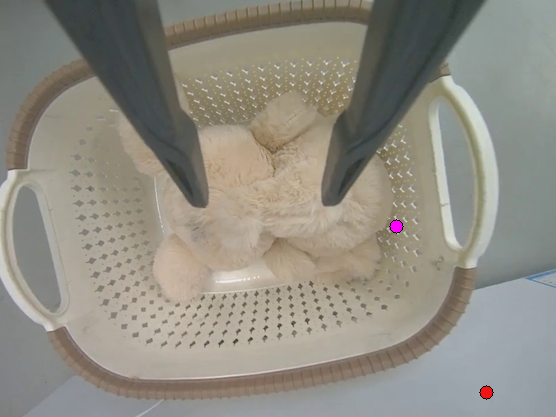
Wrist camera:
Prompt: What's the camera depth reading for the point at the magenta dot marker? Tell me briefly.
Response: It's 264 mm away.

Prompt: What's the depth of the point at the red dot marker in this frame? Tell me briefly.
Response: The camera is 175 mm from the point at the red dot marker.

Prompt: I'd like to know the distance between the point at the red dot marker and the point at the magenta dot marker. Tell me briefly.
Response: Just about 135 mm.

